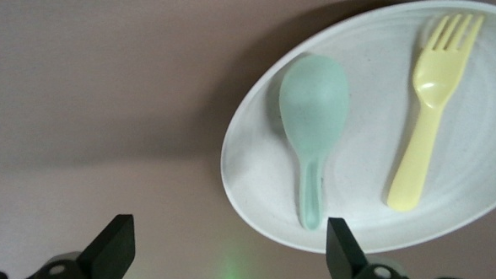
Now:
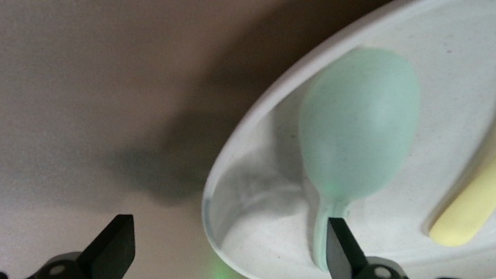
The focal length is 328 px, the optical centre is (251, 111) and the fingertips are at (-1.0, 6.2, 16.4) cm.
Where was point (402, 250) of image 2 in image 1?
[369, 217]
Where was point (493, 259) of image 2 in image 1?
[435, 221]
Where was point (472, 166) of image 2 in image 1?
[404, 141]
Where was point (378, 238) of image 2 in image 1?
[350, 207]
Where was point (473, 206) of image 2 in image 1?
[411, 172]
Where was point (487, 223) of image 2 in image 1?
[424, 188]
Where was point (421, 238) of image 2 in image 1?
[382, 206]
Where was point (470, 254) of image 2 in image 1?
[418, 219]
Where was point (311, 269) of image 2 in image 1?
[299, 228]
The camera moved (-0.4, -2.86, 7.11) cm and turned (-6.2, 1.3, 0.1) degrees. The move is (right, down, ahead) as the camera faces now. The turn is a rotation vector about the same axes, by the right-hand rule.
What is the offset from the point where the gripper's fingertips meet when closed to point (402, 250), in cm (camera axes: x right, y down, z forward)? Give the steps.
Match in image 1: (369, 217)
Lens distortion: small
Without the rotation = (369, 217) rotated by (6.2, -1.3, -0.1) degrees = (358, 178)
Disparity in y = 178 - 250 = -72 px
Pixels from centre = 178 - 111 = 67 px
Depth = (focal length * move down - pixels from centre * move ahead) / disparity = (328 * (-2.86) - 67 * 7.11) / (-72) = (-938.08 - 476.37) / (-72) = -1414.45 / (-72) = 19.6 cm
Right of the camera = (x - centre x) * depth / focal length = (402 - 251) * 19.6 / 328 = 9.0 cm
Down from the camera = (y - centre y) * depth / focal length = (250 - 111) * 19.6 / 328 = 8.3 cm
Offset = (right, down, depth) - fingertips = (9.0, 8.3, 19.6) - (-1.0, 6.2, 16.4) = (10.0, 2.1, 3.2) cm
Between the fingers? no
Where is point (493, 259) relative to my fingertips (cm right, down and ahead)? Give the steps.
Match in image 1: (435, 221)
Lens distortion: small
Without the rotation = (435, 221) rotated by (6.2, -1.3, -0.1) degrees = (420, 181)
Disparity in y = 181 - 259 = -78 px
Pixels from centre = 181 - 111 = 70 px
Depth = (focal length * move down - pixels from centre * move ahead) / disparity = (328 * (-2.86) - 70 * 7.11) / (-78) = (-938.08 - 497.7) / (-78) = -1435.78 / (-78) = 18.4 cm
Right of the camera: about 13.7 cm
Down from the camera: about 8.4 cm
Offset = (right, down, depth) - fingertips = (13.7, 8.4, 18.4) - (-1.0, 6.2, 16.4) = (14.7, 2.2, 2.0) cm
Between the fingers? no
